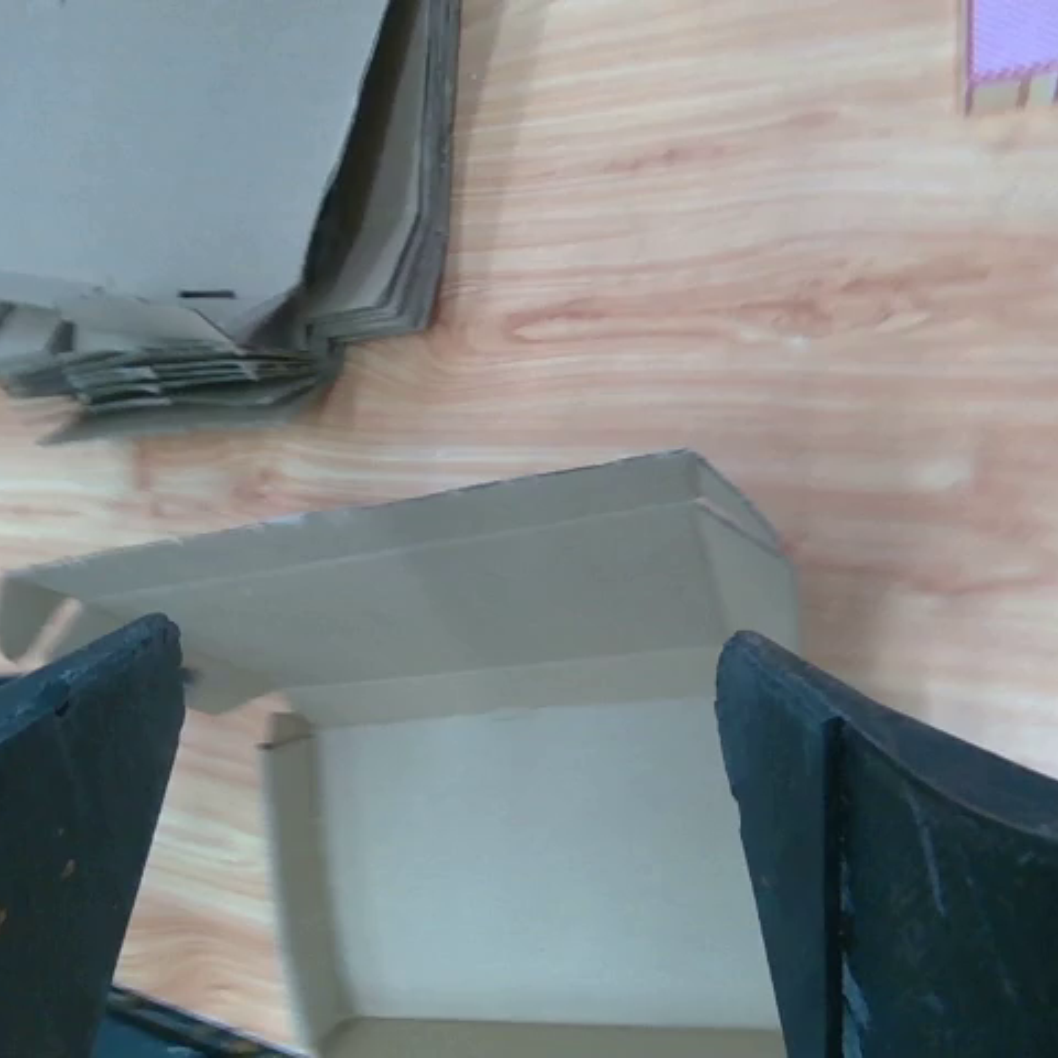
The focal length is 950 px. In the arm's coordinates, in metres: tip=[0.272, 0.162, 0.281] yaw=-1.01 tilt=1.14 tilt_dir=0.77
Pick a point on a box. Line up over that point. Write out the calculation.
Box: pixel (1048, 49)
Spot straight below the gripper: (742, 695)
Error right in the image ≈ 0.135 m
Error up in the image ≈ 0.241 m
Image right, in the arm's axes = (cos(yaw), sin(yaw)) = (cos(-1.01), sin(-1.01)) = (0.532, -0.847)
Image up, in the arm's axes = (-sin(yaw), cos(yaw)) = (0.847, 0.532)
Move = error right * image right + error up * image up = 0.135 * (0.532, -0.847) + 0.241 * (0.847, 0.532) = (0.276, 0.014) m
New position = tip + move = (0.272, 0.162) + (0.276, 0.014) = (0.548, 0.176) m
Distance to move = sqrt(0.276^2 + 0.014^2) = 0.276 m
Lined up before moving (within 0.02 m)? 0.276 >= 0.02, so no
